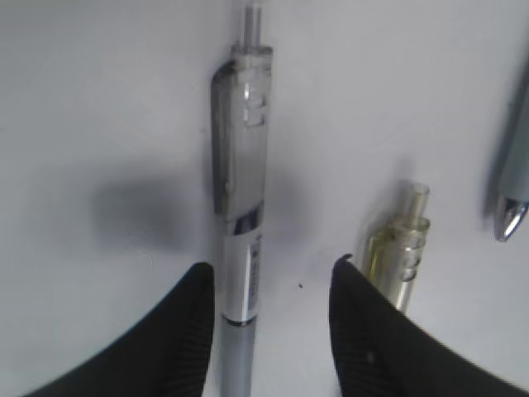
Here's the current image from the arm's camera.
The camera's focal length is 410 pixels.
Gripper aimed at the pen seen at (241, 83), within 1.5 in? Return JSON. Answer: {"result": false}
